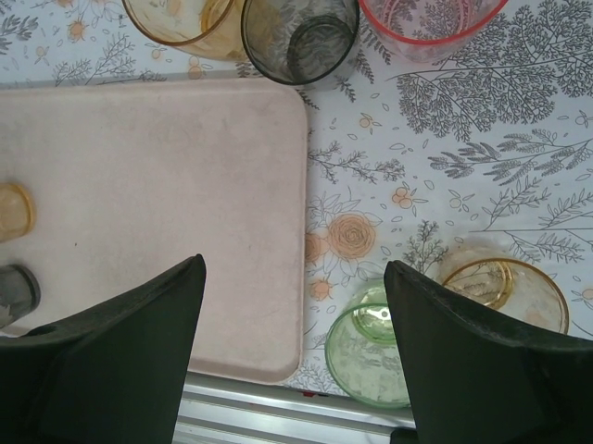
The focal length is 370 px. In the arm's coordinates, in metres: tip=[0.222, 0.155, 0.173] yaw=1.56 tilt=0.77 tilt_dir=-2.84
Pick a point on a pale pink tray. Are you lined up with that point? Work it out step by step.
Pale pink tray: at (146, 176)
Going straight down, the gripper lands at: (353, 217)
Offset right in the picture ≈ -0.195 m
Offset up in the picture ≈ 0.033 m
Picture right, in the arm's axes = (cos(yaw), sin(yaw)) = (cos(1.56), sin(1.56)) = (0.011, 1.000)
Picture up, in the arm's axes = (-sin(yaw), cos(yaw)) = (-1.000, 0.011)
Move = offset right · picture right + offset up · picture up = -0.195 · (0.011, 1.000) + 0.033 · (-1.000, 0.011) = (-0.035, -0.195) m
Goal = tip + move = (0.222, 0.155) + (-0.035, -0.195) = (0.187, -0.040) m
Distance to move = √((-0.035)² + (-0.195)²) = 0.198 m
Lined up (within 0.02 m)? 0.198 ≥ 0.02, so no
